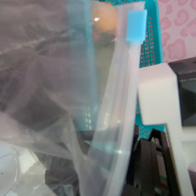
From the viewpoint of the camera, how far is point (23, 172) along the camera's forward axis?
0.766 feet

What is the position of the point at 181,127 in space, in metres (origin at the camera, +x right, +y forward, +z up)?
(0.046, 0.079, -0.015)

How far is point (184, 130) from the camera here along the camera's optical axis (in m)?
0.079

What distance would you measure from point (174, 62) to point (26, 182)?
277 millimetres

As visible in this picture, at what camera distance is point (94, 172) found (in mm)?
83

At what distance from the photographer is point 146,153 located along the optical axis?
0.117m

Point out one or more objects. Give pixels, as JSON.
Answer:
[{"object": "zipper", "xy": [121, 101]}]

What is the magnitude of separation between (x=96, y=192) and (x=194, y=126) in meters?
0.061

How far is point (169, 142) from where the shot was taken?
83 millimetres

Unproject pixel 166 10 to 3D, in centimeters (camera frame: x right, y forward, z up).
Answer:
(31.3, 63.5, 37.7)

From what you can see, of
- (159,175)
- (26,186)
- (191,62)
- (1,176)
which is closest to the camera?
(191,62)

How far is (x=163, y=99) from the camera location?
74 millimetres

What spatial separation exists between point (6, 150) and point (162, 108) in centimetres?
24.1

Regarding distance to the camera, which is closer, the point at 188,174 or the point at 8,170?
the point at 188,174

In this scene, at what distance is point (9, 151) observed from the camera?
22.0cm

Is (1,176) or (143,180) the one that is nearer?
(143,180)

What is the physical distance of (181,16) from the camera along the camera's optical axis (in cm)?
60.4
